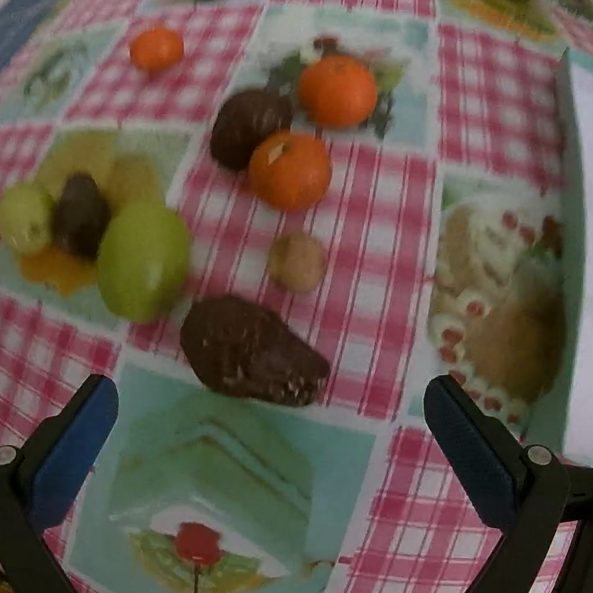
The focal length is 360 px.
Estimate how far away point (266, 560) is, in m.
0.11
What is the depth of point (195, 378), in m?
0.14
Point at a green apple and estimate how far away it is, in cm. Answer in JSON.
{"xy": [143, 260], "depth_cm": 13.0}
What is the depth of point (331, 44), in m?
0.19
